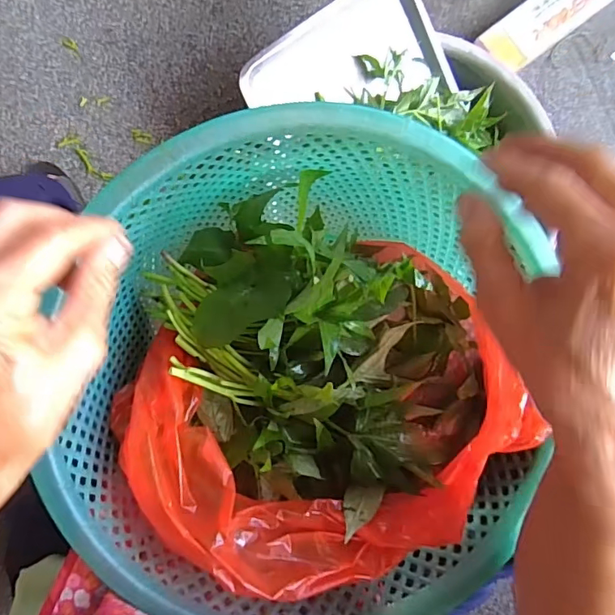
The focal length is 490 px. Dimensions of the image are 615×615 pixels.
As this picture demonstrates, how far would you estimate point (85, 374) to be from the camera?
22.4 centimetres

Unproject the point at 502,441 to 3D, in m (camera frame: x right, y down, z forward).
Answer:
(0.123, 0.084, 0.322)

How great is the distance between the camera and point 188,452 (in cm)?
34.3

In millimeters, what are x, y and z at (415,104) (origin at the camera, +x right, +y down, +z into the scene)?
(130, -249, 596)

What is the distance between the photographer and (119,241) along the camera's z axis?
245 mm

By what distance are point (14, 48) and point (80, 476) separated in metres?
0.689

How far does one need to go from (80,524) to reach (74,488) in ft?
0.072

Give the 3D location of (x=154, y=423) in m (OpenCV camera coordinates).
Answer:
(-0.108, 0.080, 0.342)

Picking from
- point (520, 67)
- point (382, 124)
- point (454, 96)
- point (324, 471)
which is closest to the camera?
point (382, 124)

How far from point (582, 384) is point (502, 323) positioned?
38 millimetres

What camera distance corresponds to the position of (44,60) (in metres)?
0.706

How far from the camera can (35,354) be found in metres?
0.204

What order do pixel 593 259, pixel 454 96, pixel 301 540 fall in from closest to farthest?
1. pixel 593 259
2. pixel 301 540
3. pixel 454 96

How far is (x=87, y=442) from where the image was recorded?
33.5 cm

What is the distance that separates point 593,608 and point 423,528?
106 mm

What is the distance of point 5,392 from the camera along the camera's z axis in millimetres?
198

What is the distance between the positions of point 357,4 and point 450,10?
270 millimetres

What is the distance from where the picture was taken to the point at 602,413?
20.7cm

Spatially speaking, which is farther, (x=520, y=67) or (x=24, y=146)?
(x=520, y=67)

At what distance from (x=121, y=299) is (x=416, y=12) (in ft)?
1.829

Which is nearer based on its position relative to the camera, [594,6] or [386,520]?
[386,520]

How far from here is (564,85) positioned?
0.837 metres

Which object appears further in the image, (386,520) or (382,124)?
(386,520)
